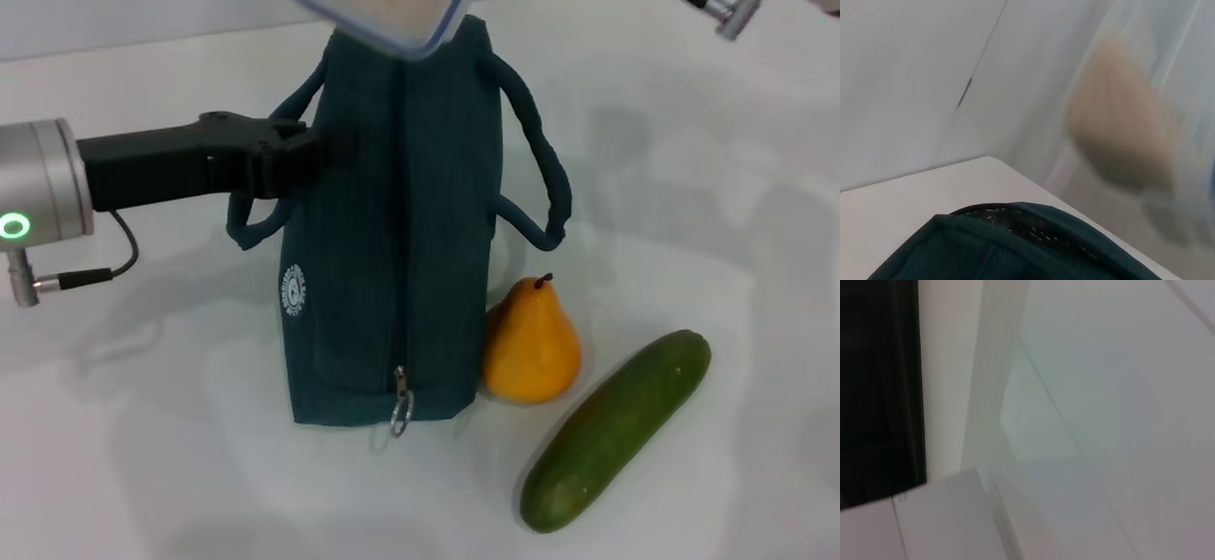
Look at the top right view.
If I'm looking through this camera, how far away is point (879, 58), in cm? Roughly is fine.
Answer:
Somewhere near 43 centimeters.
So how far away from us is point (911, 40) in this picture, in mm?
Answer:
Point (911, 40) sits about 455 millimeters away.
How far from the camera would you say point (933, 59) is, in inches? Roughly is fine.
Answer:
Roughly 20 inches.
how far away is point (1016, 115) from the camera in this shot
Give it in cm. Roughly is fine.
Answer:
About 84 centimeters from the camera.
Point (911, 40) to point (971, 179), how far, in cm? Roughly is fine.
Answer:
Straight line: 31 centimeters.
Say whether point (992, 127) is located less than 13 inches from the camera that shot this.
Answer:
No
